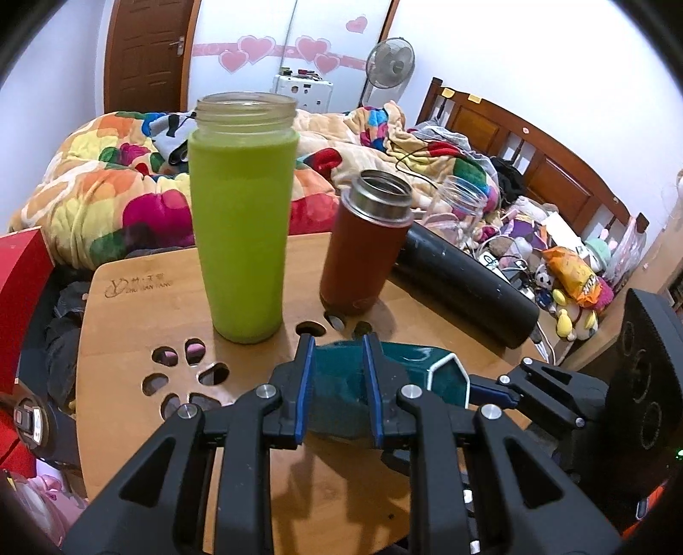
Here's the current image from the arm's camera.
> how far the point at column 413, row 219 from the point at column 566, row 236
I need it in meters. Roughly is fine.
0.99 meters
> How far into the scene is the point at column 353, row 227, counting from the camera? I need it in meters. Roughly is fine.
0.19 meters
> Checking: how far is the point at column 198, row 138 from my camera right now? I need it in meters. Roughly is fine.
0.10 meters
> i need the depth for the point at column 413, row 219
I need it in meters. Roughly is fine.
0.20 meters
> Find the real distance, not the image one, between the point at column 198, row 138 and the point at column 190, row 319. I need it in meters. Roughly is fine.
0.17 meters
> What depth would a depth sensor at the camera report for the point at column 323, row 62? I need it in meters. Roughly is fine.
1.59 meters
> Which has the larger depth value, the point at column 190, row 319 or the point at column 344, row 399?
The point at column 190, row 319
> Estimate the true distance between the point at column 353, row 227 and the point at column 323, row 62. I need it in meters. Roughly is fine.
2.19 meters
